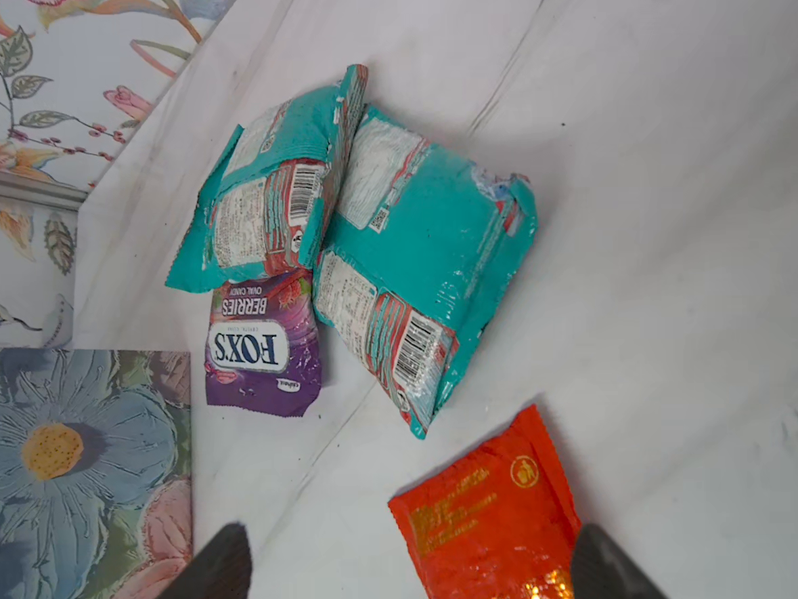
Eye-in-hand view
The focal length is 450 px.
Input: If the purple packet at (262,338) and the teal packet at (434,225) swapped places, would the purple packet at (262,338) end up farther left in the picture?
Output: No
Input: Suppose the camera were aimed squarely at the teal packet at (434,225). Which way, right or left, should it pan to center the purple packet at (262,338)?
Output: Left
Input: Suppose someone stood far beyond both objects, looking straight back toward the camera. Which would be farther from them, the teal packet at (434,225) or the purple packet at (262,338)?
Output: The teal packet
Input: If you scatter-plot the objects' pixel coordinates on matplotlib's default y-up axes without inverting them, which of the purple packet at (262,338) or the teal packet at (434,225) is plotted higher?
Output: The purple packet
